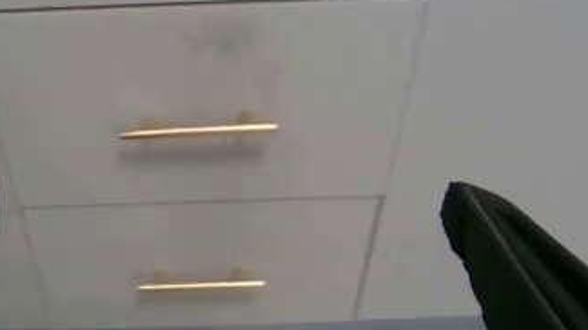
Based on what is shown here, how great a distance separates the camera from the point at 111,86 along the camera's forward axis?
22.57 inches

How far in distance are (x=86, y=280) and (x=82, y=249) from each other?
5.7cm

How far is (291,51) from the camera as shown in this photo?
1.933ft

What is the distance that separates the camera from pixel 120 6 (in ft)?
1.738

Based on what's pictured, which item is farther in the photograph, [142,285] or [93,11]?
[142,285]

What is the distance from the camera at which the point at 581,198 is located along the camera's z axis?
0.791 metres

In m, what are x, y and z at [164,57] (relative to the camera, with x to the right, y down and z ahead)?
(-0.125, -0.103, 0.566)

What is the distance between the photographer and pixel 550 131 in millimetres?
714

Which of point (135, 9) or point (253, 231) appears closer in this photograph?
point (135, 9)

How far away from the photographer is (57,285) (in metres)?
0.734

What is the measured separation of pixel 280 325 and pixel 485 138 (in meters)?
0.389

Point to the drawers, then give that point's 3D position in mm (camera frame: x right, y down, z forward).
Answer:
(186,86), at (-108, -78, 589)

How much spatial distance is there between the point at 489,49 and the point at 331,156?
185 millimetres

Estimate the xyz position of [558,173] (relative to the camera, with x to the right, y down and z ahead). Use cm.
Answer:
(29.8, 1.2, 75.7)

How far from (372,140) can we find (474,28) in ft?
0.479

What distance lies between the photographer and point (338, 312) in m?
0.867

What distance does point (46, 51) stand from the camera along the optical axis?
537 mm

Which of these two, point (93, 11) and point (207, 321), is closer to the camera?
point (93, 11)
